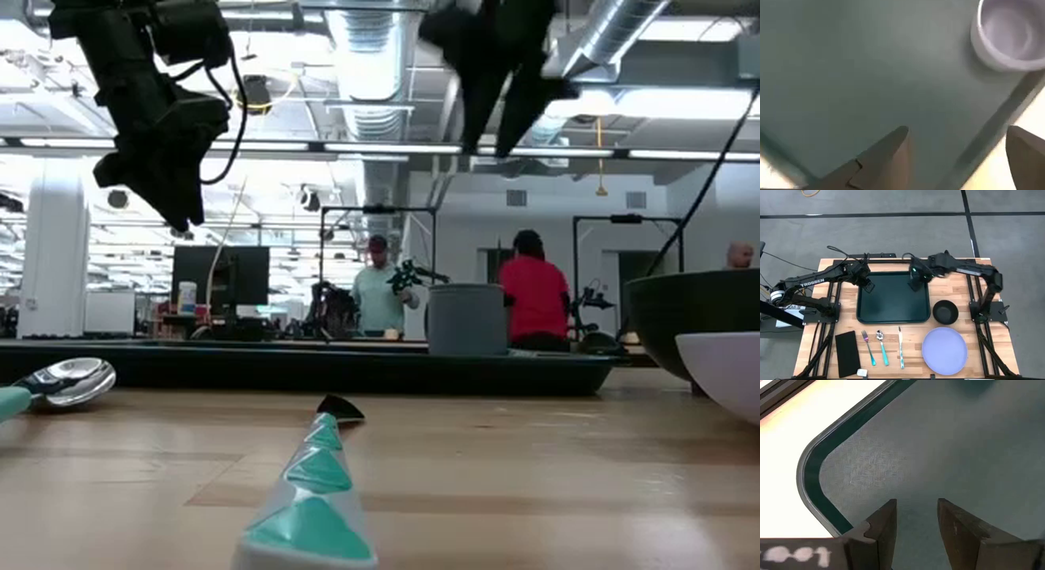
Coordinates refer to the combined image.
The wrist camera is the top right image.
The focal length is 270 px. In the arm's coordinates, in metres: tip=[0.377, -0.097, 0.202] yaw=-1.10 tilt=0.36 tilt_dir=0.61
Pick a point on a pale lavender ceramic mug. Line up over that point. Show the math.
Pale lavender ceramic mug: at (1022, 21)
Going straight down, the gripper lands at: (950, 104)
Error right in the image: about 0.084 m
Error up in the image: about 0.100 m
Image right, in the arm's axes = (cos(yaw), sin(yaw)) = (cos(-1.10), sin(-1.10)) = (0.454, -0.891)
Image up, in the arm's axes = (-sin(yaw), cos(yaw)) = (0.891, 0.454)
Move = error right * image right + error up * image up = 0.084 * (0.454, -0.891) + 0.100 * (0.891, 0.454) = (0.127, -0.029) m
Target = tip + move = (0.377, -0.097) + (0.127, -0.029) = (0.504, -0.126) m
Length of the move = sqrt(0.127^2 + (-0.029)^2) = 0.130 m
Lined up to begin with (within 0.02 m)? 0.130 >= 0.02, so no
